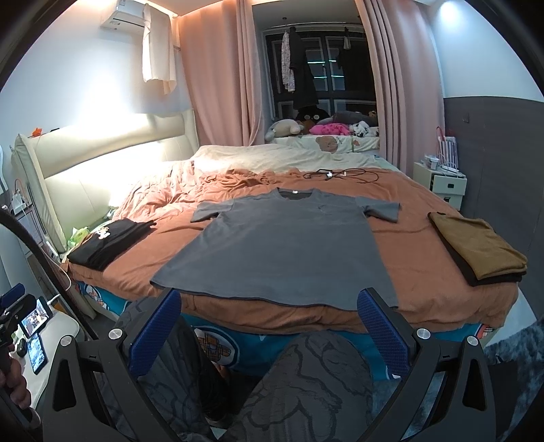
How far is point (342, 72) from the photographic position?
7.088ft

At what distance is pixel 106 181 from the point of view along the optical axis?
3.009 ft

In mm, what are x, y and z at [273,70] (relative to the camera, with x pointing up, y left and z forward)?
(2022, -9, 2203)

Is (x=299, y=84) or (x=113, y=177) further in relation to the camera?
(x=299, y=84)

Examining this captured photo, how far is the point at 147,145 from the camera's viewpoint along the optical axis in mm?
1304

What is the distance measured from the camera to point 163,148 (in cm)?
148.5

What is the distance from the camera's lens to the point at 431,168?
1382mm

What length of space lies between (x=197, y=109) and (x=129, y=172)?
41.03 inches

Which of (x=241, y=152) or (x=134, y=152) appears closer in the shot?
(x=134, y=152)

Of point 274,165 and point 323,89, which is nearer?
point 274,165

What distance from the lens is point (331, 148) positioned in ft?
6.04

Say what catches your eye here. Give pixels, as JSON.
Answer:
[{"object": "grey shirt", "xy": [282, 244]}, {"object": "bed", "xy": [442, 299]}]

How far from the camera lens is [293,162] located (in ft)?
4.54

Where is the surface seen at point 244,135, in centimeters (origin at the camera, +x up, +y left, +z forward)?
(84.3, 25.4, 179.4)

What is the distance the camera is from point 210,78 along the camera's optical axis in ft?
5.16

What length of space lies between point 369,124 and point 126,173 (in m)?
2.12

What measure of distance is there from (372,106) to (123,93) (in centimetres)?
269.0

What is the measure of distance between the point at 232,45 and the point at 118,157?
1.39 m
